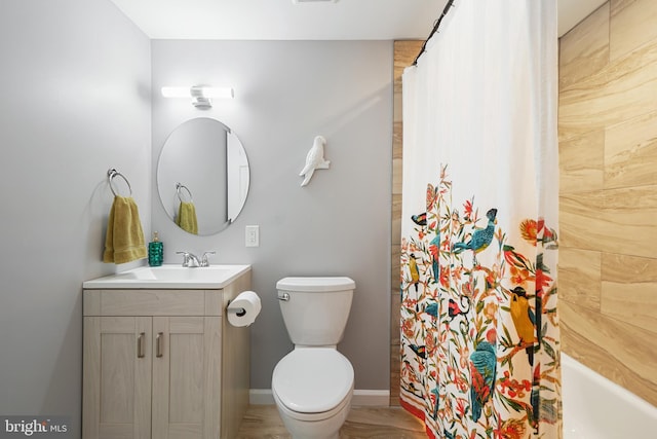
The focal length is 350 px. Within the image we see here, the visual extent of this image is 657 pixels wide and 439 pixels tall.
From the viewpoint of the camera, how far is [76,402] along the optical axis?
5.30 feet

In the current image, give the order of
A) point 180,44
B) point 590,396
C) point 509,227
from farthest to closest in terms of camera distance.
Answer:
point 180,44 > point 590,396 > point 509,227

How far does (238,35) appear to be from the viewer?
2.25 metres

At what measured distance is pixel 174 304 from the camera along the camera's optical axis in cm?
166

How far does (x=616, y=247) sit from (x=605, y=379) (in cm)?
60

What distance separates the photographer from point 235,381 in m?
1.94

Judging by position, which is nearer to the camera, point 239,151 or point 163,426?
point 163,426

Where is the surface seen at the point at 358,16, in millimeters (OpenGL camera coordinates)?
(177, 1184, -2059)

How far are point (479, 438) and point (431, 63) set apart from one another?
161 centimetres

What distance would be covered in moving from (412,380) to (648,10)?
209 cm

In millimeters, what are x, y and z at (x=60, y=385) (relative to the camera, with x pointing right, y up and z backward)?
(-1162, -715, -1521)

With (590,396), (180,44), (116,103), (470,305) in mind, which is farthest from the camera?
(180,44)

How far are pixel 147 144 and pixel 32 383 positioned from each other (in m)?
1.45

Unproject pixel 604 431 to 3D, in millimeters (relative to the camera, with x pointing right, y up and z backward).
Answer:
(1180, -905, -1505)

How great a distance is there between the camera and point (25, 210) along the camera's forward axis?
135 cm

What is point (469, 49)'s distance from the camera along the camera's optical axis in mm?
1305

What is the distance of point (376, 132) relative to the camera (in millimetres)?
2336

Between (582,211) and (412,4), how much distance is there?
1418 mm

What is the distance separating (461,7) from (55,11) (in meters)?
1.68

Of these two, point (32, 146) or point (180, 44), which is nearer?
point (32, 146)

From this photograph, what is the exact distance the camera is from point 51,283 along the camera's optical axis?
1.48m

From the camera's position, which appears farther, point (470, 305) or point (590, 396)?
point (590, 396)

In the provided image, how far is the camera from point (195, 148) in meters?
2.31
